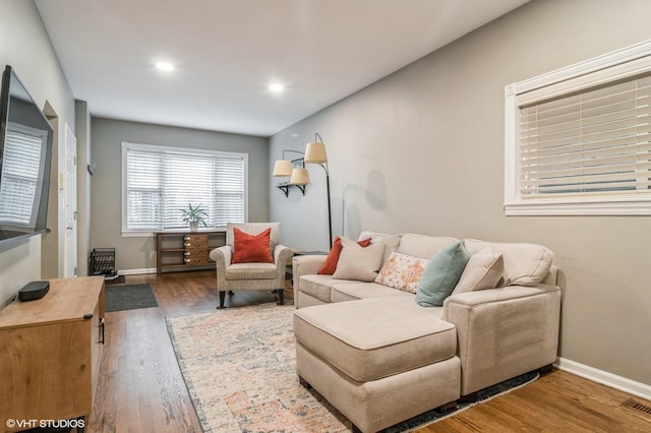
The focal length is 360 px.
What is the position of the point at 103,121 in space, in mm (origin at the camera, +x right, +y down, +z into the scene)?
(-3613, -1546, 5871)

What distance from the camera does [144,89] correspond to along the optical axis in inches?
174

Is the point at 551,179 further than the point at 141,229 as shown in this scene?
No

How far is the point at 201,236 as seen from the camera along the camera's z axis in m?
6.24

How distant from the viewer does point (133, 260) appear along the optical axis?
609 cm

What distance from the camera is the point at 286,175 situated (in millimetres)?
5031

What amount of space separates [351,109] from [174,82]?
83.1 inches

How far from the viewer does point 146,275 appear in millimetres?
5988

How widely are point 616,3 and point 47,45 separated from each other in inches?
163

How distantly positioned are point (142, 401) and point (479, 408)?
1.84m

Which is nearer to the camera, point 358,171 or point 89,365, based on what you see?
point 89,365

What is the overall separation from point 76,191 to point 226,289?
2.64m

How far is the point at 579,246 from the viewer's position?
232 centimetres

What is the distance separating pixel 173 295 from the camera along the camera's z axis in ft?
15.1

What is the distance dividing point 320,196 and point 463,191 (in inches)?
99.8

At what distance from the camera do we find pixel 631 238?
2.09 m

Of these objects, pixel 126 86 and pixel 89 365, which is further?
pixel 126 86

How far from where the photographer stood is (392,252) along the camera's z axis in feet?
10.6

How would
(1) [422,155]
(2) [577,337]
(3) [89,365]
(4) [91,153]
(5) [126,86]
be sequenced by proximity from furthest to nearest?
1. (4) [91,153]
2. (5) [126,86]
3. (1) [422,155]
4. (2) [577,337]
5. (3) [89,365]

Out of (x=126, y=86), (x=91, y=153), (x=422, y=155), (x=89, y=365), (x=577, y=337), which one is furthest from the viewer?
(x=91, y=153)

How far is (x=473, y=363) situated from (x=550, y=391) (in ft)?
2.07

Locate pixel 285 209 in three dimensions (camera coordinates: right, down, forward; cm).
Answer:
(-72, -12, 648)

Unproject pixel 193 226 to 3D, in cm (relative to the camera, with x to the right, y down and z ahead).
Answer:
(-231, 17, 632)
